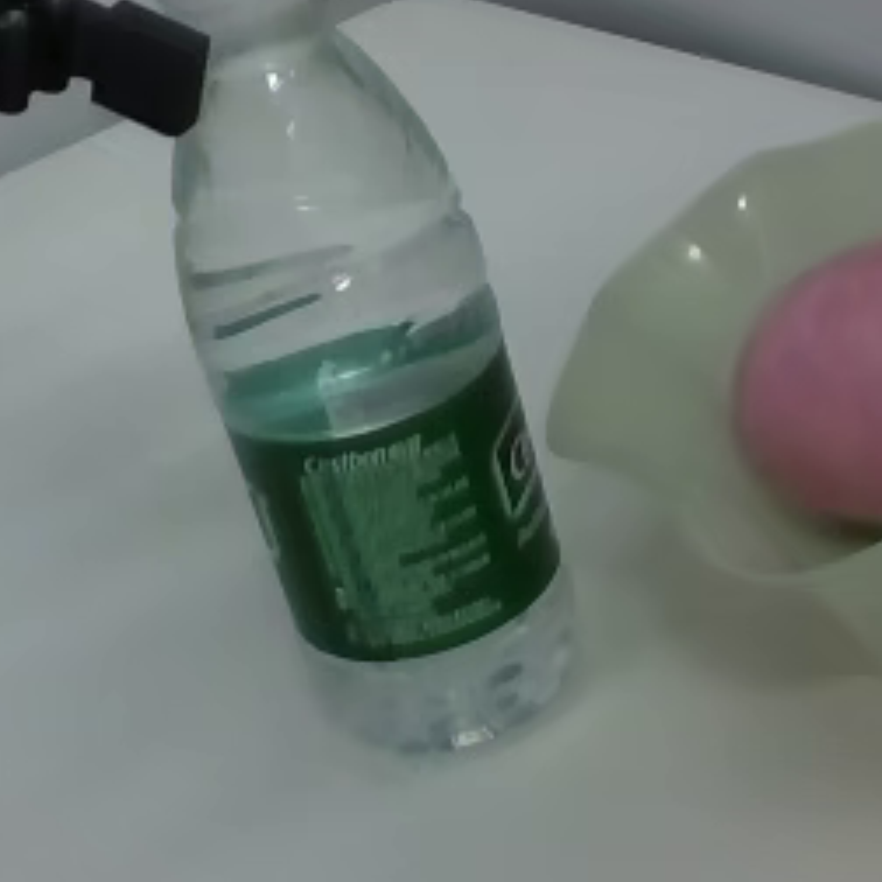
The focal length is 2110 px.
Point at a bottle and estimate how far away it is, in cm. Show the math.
Position in the image: (327, 239)
Edge pixels: (207, 369), (486, 276)
Size in pixels = sqrt((486 - 207)^2 + (369 - 276)^2) = 294 px
Physical size ≈ 5.6 cm
Depth = focal length * physical size / size in pixels = 2110 * 5.6 / 294 = 40.2 cm
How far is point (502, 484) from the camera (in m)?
0.415
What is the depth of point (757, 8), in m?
0.715
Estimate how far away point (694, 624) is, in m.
0.459
